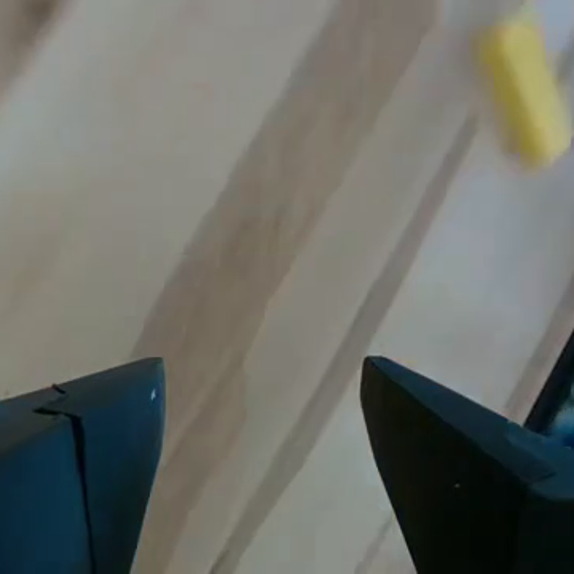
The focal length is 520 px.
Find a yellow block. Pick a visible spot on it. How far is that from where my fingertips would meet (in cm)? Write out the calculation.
Where the fingertips would meet: at (266, 383), depth ≈ 11.0 cm
Yellow block: at (517, 62), depth ≈ 25.0 cm
Forward = object depth - fingertip depth = 25.0 - 11.0 = 14.0 cm
Right of the fingertips ≈ 13.6 cm
Down from the fingertips ≈ -13.1 cm
Distance = √(forward² + right² + down²) = √(14.0² + 13.6² + (-13.1)²) = 23.5 cm
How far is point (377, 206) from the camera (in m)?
0.249
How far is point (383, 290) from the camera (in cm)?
25.7
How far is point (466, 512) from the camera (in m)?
0.070
